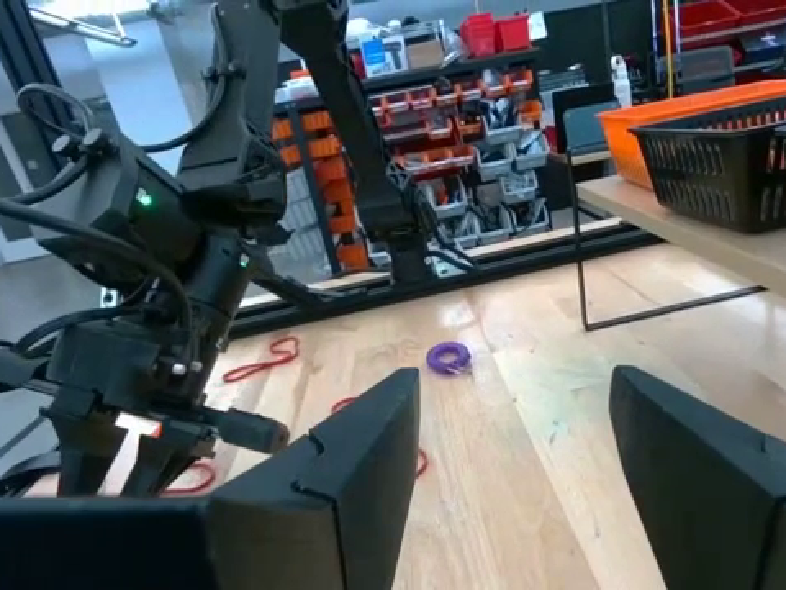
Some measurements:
What's the planar correction from the current tool axis to the orange bin at 626,153?
Answer:
11.5 cm right, 1.7 cm up
After going 20 cm forward, am I still short of the orange bin at 626,153? (Y/N)
Answer:
Y
